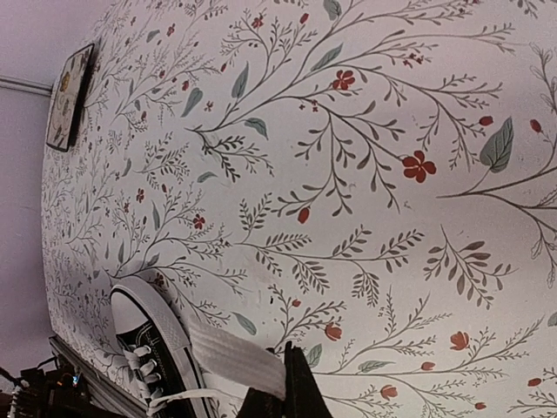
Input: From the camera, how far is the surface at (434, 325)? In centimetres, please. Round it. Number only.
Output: 15
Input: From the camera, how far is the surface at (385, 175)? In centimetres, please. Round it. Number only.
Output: 17
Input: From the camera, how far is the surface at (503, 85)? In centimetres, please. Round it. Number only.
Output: 13
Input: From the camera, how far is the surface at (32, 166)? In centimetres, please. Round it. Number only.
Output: 65
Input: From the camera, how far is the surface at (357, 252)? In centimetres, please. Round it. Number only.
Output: 17
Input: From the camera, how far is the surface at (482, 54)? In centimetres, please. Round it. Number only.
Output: 13
